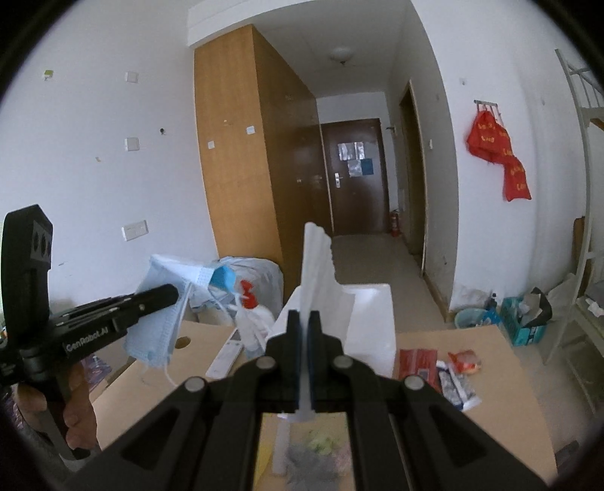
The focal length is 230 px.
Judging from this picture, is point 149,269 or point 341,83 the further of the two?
point 341,83

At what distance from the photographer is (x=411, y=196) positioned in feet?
8.35

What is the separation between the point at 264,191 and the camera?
1613mm

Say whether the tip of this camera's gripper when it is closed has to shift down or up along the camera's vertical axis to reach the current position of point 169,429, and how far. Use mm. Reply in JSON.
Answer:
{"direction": "down", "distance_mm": 17}

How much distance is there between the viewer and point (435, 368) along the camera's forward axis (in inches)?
13.13

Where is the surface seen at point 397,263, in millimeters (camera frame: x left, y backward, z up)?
(-1167, -2691, -76)

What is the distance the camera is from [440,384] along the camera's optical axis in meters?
0.31

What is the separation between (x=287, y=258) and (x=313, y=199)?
1207mm

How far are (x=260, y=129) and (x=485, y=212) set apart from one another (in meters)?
1.65

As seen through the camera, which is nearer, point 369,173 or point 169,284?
point 169,284

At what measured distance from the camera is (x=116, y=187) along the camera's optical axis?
3.098ft

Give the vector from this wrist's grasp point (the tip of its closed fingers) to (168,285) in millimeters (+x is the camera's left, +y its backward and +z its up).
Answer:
(115, -44, 12)

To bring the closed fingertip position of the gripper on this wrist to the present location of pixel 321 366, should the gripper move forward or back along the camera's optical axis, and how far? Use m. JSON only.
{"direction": "back", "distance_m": 0.052}

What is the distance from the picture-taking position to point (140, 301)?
0.470ft

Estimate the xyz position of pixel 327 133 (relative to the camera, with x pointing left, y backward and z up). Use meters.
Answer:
(-0.421, -3.561, 2.113)

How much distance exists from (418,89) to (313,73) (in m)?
1.59

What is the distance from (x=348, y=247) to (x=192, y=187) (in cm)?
245.8

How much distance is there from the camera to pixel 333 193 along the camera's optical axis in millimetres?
3904

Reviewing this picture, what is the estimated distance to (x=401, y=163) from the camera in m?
2.96

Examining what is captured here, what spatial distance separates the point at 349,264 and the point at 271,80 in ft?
7.36

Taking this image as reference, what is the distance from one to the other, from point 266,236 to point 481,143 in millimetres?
1629

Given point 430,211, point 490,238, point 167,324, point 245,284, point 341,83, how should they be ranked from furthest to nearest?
point 341,83 > point 430,211 > point 490,238 > point 245,284 > point 167,324

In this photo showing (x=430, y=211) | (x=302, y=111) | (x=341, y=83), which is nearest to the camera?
(x=430, y=211)

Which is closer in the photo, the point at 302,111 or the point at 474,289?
the point at 474,289

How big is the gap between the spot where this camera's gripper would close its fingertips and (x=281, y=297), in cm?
163.4

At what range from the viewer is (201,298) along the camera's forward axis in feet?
4.70

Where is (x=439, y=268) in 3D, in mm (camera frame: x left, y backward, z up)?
(-1149, -1707, -99)
